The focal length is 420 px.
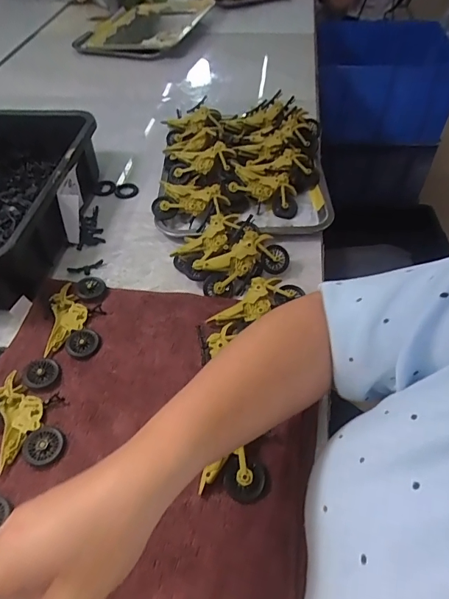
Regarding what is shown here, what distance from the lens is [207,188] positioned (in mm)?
639

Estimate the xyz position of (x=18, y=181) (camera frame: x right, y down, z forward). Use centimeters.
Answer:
(-36.0, -20.6, 73.3)

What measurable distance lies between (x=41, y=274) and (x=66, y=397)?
0.199 m

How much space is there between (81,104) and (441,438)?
1.151 meters

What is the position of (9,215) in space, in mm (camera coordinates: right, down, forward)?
(-341, -132, 667)

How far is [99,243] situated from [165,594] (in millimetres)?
455

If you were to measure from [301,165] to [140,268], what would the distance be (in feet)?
1.009

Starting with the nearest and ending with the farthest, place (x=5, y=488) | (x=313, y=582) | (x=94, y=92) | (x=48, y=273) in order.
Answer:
1. (x=313, y=582)
2. (x=5, y=488)
3. (x=48, y=273)
4. (x=94, y=92)

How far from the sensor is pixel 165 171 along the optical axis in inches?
28.07

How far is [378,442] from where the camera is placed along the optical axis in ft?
0.894

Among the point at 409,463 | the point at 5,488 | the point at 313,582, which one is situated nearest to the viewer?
the point at 409,463

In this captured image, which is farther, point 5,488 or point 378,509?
point 5,488

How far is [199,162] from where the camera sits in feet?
2.244

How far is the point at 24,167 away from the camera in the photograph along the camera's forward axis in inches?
29.54

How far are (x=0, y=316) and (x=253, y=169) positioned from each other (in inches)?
16.52

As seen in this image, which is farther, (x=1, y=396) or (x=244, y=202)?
(x=244, y=202)

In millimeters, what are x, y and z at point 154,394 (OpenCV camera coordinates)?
(-74, 102, 449)

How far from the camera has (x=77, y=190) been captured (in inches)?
25.04

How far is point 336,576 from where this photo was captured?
0.845 feet

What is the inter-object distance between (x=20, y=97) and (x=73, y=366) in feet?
3.211

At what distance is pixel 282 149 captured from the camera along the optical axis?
0.688 meters

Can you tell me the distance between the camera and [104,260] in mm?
597

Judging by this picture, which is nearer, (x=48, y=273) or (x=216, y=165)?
(x=48, y=273)
